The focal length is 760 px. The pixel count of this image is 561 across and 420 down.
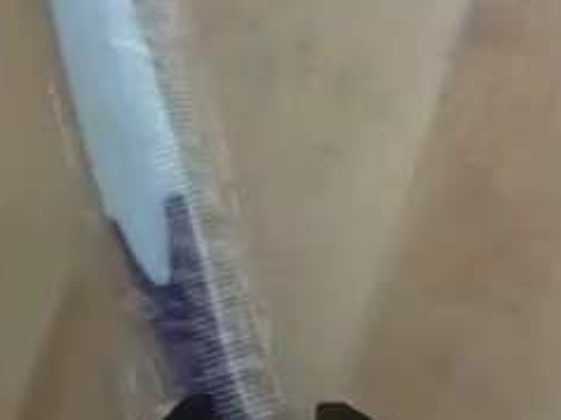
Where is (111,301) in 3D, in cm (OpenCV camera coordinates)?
(-2.5, 1.4, 11.0)

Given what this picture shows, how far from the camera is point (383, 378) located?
0.117m

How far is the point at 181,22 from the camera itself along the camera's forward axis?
0.390 ft

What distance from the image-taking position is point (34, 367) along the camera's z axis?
0.107 meters

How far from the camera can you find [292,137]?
120mm

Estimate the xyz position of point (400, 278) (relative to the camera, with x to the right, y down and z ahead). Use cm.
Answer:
(1.8, 1.1, 12.0)

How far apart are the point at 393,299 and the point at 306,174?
23 millimetres

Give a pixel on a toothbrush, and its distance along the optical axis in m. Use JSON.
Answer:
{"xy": [146, 198], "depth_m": 0.111}

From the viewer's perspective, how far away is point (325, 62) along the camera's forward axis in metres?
0.123

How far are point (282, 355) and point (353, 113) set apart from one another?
3.9 centimetres

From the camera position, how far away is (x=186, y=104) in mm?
116

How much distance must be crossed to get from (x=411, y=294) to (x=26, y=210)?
0.060 metres

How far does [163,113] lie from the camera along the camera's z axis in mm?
114

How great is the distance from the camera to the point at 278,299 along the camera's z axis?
0.116 m

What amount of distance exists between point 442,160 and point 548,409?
42 millimetres
